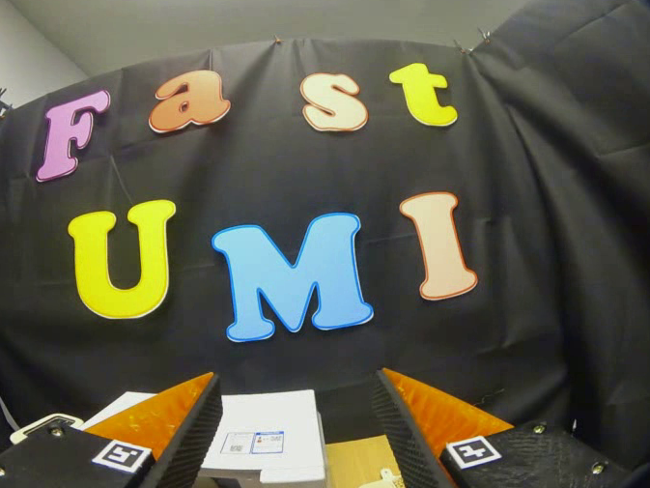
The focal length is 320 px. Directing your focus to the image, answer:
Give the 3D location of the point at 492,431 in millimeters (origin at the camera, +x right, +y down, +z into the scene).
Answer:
(64, 77, 80)

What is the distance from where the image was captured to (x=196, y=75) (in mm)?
691

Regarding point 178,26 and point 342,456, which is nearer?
point 342,456

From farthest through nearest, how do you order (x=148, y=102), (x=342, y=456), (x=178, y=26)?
(x=178, y=26) → (x=148, y=102) → (x=342, y=456)

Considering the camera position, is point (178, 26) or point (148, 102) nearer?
point (148, 102)

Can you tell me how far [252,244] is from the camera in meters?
0.680

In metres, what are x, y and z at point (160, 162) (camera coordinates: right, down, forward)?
(-0.398, -0.230, 0.655)

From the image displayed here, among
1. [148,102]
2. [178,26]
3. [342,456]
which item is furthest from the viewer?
[178,26]

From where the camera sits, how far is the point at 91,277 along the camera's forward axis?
1.929 feet

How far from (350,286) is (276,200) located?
28.2 cm

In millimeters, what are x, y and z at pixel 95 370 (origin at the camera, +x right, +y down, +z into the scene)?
(-579, 373, 559)

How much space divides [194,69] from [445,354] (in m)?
1.121

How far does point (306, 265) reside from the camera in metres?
0.696

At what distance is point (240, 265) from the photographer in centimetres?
67.0

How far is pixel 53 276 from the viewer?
56.3cm

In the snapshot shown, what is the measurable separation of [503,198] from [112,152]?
1065 mm

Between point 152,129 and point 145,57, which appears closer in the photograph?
point 152,129

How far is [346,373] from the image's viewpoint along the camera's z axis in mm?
673

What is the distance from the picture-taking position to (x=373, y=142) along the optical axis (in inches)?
30.06

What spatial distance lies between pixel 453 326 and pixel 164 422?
2.461ft

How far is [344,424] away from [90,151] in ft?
3.483

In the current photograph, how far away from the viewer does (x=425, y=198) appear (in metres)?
0.749

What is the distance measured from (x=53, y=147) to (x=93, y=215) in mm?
320
